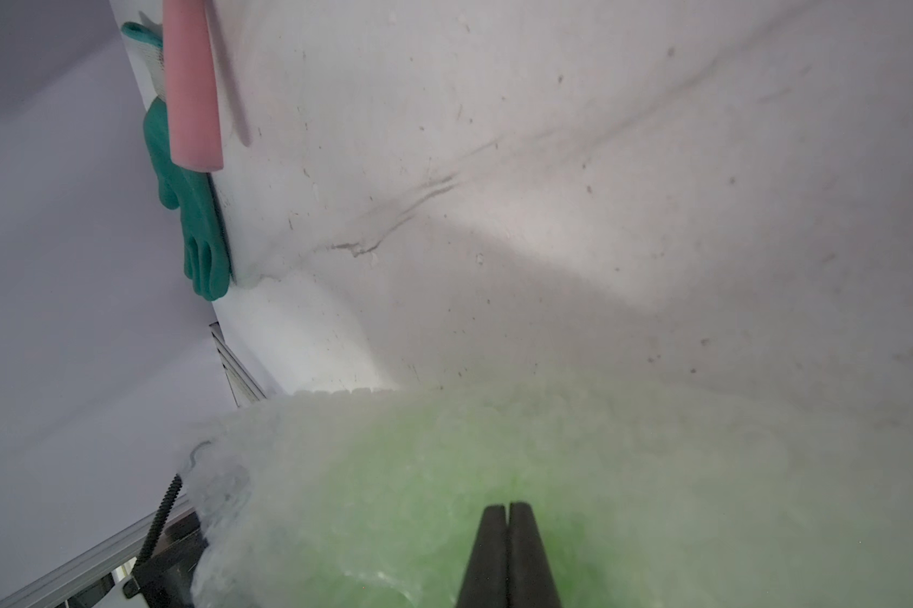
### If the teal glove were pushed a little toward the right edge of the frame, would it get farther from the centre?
No.

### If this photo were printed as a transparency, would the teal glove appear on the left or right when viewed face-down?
Right.

